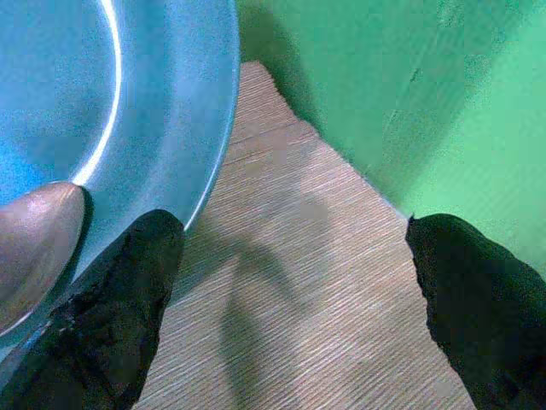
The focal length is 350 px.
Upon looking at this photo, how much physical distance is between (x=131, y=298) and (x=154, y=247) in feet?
0.06

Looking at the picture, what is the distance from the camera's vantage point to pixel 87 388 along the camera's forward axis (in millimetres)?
58

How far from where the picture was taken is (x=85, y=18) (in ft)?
0.42

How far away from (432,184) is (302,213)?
6.2 centimetres

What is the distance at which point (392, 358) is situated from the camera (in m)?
0.12

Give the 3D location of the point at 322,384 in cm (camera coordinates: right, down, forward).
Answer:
(1.7, 6.0, 11.4)

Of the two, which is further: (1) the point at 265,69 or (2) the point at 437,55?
(1) the point at 265,69

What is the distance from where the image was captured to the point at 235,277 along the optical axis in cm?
13.6

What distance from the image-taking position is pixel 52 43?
126 millimetres

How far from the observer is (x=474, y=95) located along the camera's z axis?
0.13 m

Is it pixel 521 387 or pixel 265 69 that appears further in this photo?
pixel 265 69

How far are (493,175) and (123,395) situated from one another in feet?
0.47

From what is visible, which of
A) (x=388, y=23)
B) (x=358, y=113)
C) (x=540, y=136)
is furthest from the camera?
(x=358, y=113)

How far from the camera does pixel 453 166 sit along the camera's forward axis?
0.15 meters

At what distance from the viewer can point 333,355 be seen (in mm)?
121

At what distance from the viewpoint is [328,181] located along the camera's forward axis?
0.18 meters

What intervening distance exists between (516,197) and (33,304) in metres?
0.17

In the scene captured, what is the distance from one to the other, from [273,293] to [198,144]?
2.50 inches

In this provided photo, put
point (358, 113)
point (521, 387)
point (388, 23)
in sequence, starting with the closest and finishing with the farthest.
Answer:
point (521, 387)
point (388, 23)
point (358, 113)

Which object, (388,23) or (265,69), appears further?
(265,69)

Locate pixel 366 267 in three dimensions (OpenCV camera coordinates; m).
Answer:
(0.040, 0.028, 0.147)

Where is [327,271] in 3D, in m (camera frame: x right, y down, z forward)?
(0.023, 0.028, 0.143)

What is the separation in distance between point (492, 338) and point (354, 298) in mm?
73
